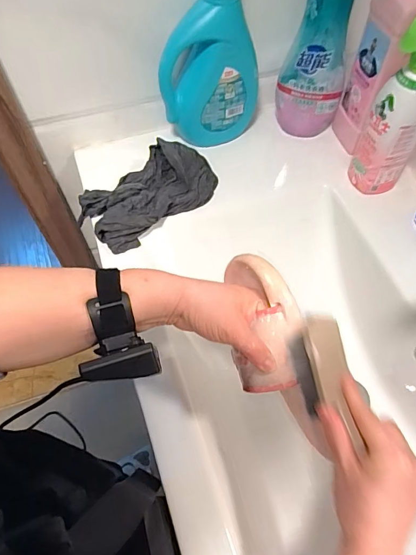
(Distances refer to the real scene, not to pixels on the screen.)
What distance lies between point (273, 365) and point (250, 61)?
17.96 inches

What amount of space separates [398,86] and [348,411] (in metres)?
0.405

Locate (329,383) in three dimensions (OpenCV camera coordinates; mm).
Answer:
(112, 99, 336)

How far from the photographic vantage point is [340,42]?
585 millimetres

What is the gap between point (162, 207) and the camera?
557mm

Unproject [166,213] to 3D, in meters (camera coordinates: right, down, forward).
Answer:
(-0.060, -0.088, 0.570)

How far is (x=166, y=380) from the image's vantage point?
0.428m

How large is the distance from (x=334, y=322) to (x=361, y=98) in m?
0.406

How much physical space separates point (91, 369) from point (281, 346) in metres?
0.177

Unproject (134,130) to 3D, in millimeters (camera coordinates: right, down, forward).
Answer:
(-119, -236, 666)

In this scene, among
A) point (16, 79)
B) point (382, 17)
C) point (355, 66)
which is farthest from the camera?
point (16, 79)

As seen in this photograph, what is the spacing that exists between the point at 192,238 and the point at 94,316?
324 mm

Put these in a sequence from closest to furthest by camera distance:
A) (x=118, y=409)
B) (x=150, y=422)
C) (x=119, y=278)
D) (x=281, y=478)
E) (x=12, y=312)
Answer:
(x=12, y=312), (x=119, y=278), (x=150, y=422), (x=281, y=478), (x=118, y=409)

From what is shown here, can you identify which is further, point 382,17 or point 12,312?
point 382,17

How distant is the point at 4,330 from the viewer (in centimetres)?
29.7

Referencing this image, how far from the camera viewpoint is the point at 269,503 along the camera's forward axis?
1.492 feet

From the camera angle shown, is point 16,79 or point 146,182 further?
point 16,79

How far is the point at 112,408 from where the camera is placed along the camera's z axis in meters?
1.164

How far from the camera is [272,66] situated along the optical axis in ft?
2.221

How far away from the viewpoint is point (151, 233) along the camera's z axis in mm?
576

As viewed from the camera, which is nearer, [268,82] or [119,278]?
[119,278]

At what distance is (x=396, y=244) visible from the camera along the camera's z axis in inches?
23.94

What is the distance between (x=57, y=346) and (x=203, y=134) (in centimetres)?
44.6
